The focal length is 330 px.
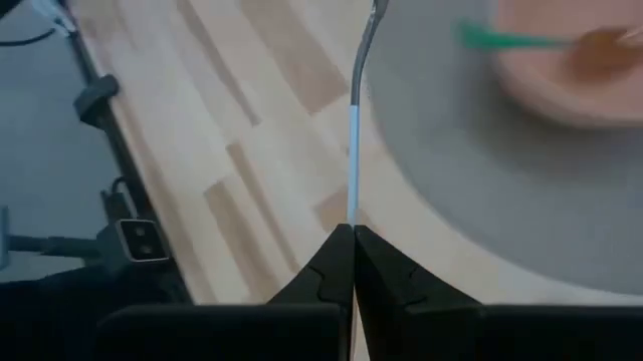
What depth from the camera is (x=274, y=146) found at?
13.00 inches

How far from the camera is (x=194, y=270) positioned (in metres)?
0.34

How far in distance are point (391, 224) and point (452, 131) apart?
3.78 inches

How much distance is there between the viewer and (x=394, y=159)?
0.29 meters

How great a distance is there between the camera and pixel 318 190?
305 millimetres

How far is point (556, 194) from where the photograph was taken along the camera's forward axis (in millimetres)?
261

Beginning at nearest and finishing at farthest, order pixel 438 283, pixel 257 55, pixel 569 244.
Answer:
pixel 438 283
pixel 569 244
pixel 257 55

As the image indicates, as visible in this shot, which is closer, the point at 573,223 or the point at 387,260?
the point at 387,260

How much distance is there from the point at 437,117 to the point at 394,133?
0.127 ft

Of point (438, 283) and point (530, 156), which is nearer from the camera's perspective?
point (438, 283)

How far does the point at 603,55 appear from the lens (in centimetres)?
22.2

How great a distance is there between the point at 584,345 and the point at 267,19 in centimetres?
39.5

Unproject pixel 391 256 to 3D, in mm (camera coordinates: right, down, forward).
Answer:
(17, 18, 81)

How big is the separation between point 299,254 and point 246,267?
0.06 meters

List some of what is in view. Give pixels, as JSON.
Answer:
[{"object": "metal fork", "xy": [354, 140]}]

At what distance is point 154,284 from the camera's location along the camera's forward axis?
34.8 cm

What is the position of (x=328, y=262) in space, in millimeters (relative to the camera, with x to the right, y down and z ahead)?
(1, 19, 77)

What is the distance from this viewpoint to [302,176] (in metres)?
0.31
